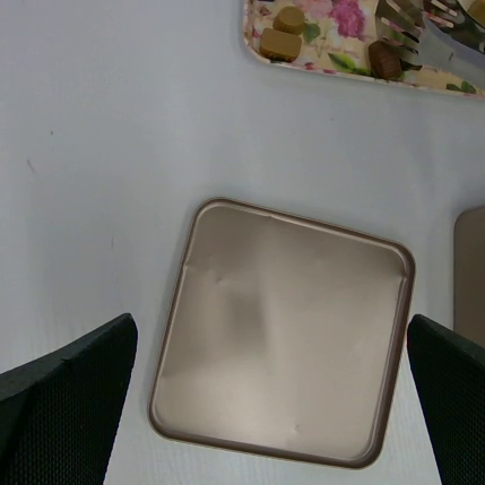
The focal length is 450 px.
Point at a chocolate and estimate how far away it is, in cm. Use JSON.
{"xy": [280, 46], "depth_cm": 34.8}
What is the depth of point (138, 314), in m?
0.334
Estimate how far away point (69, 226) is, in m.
0.327
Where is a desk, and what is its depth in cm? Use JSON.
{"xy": [67, 170], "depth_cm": 32.9}
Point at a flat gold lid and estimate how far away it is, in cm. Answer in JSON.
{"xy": [280, 340], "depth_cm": 35.3}
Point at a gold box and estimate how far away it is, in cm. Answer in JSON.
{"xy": [475, 284], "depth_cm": 35.4}
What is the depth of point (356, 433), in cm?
36.1
